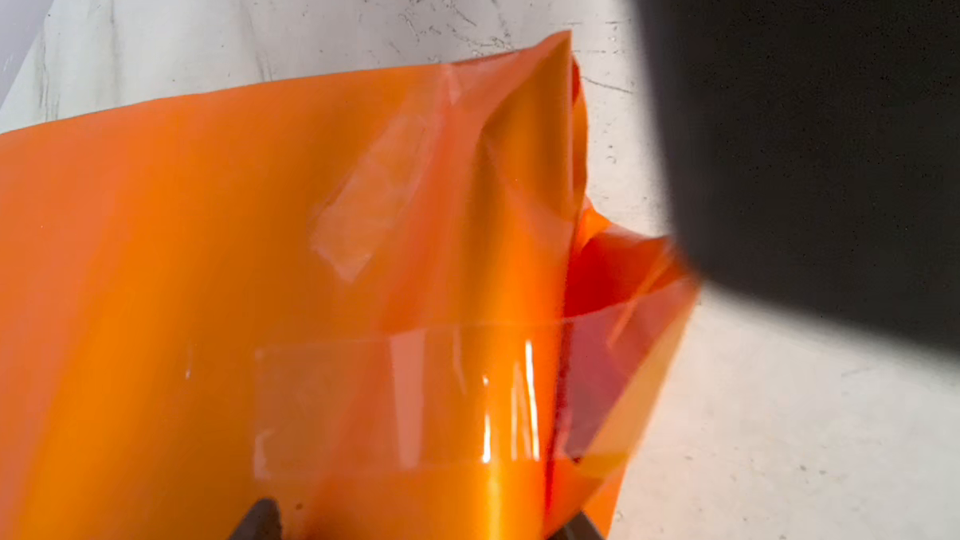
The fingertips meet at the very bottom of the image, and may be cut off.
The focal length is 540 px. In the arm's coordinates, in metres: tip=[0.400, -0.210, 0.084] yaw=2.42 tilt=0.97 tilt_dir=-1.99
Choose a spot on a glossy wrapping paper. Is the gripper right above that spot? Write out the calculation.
Glossy wrapping paper: pixel (308, 292)
Spot straight below the gripper: (419, 533)
Gap right in the image ≈ -0.020 m
Gap up in the image ≈ 0.042 m
Image right, in the arm's axes = (cos(yaw), sin(yaw)) = (cos(2.42), sin(2.42)) = (-0.751, 0.661)
Image up, in the arm's axes = (-sin(yaw), cos(yaw)) = (-0.661, -0.751)
Move = gap right × image right + gap up × image up = -0.020 × (-0.751, 0.661) + 0.042 × (-0.661, -0.751) = (-0.013, -0.045) m
New position = tip + move = (0.400, -0.210) + (-0.013, -0.045) = (0.387, -0.255) m
Distance to move = √((-0.013)² + (-0.045)²) = 0.047 m
Lined up (within 0.02 m)? 0.047 ≥ 0.02, so no
